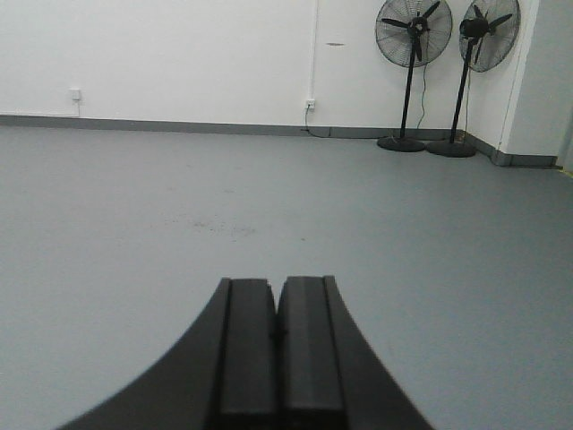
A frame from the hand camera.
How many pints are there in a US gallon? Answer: 8 pints
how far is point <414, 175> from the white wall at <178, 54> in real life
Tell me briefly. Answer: My estimate is 2.23 m.
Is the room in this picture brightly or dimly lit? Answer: The room is brightly and fairly evenly lit.
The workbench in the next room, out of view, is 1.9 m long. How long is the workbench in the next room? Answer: 1.9 m
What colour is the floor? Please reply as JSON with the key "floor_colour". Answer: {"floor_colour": "grey"}
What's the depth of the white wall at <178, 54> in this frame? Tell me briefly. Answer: Estimated at 3.84 m.
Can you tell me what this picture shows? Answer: It shows a mostly empty room with a smooth floor, pale walls and two pedestal fans standing in a corner, with dark gripper fingers in the foreground.
